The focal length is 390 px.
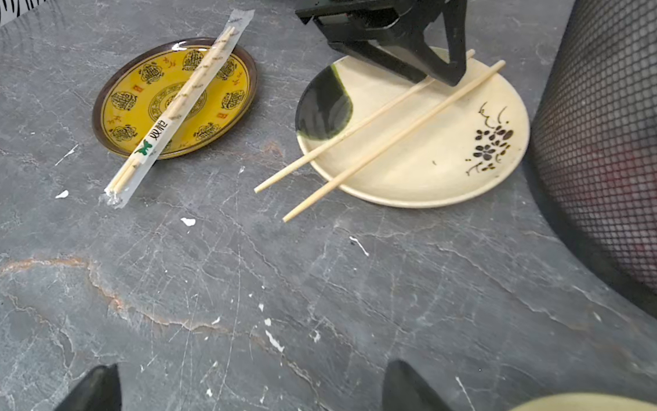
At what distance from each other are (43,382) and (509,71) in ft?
1.253

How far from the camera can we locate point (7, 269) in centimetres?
24.4

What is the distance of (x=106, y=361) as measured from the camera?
21.3cm

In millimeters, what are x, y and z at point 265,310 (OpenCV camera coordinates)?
(-39, 56, 230)

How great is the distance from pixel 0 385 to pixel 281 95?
27.2 centimetres

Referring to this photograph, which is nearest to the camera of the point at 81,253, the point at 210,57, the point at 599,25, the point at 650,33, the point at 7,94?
the point at 650,33

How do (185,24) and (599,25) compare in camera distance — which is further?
(185,24)

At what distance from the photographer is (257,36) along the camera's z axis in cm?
38.4

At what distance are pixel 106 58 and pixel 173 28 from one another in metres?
0.082

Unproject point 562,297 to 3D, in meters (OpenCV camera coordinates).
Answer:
(0.115, 0.041, 0.234)

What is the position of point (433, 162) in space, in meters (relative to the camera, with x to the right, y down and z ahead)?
(0.066, -0.028, 0.279)

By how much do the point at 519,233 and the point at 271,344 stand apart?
0.154m

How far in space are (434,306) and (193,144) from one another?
0.619 ft

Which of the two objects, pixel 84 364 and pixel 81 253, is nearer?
pixel 84 364

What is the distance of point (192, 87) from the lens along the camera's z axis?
1.007ft

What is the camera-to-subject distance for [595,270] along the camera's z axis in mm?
240

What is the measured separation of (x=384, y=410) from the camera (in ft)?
0.354

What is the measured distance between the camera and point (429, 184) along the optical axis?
0.885ft

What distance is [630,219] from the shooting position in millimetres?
208

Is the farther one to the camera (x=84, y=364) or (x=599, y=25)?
(x=84, y=364)

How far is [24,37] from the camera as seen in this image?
16.62 inches

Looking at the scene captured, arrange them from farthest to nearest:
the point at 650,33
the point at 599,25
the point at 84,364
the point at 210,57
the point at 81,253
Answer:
the point at 210,57
the point at 81,253
the point at 84,364
the point at 599,25
the point at 650,33

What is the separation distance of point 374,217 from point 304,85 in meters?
0.139
